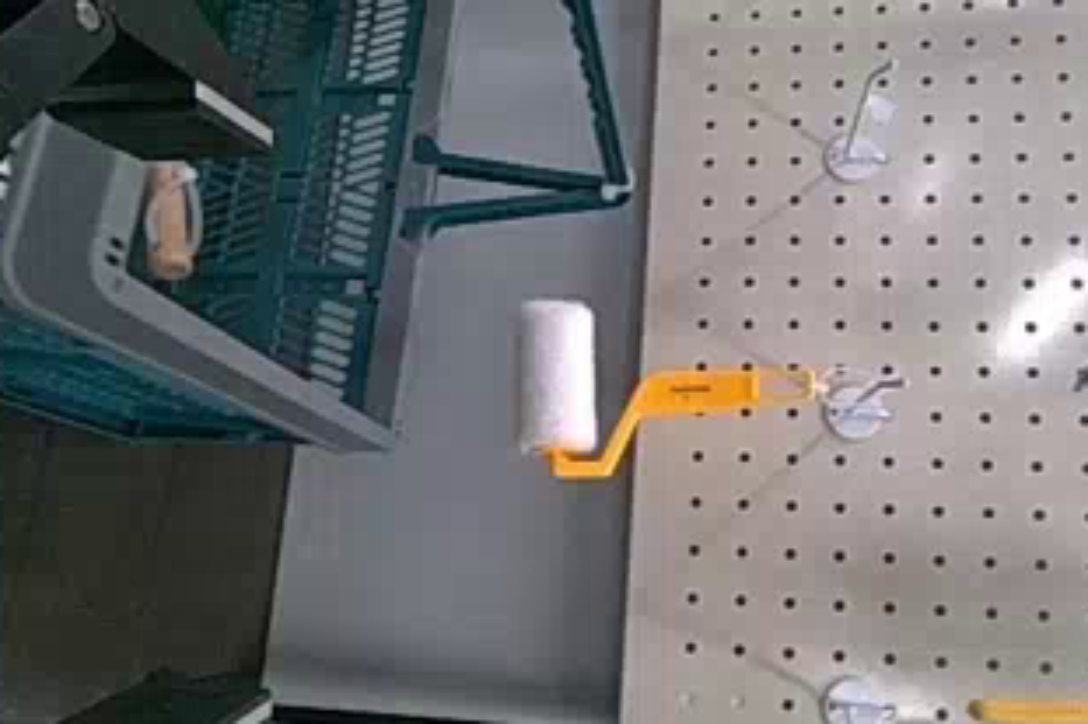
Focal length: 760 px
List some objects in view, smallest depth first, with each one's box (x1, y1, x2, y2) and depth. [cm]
- paint roller: [521, 301, 819, 479], 38.5 cm
- metal pegboard hook: [822, 367, 910, 441], 46.4 cm
- metal pegboard hook: [826, 59, 899, 182], 49.9 cm

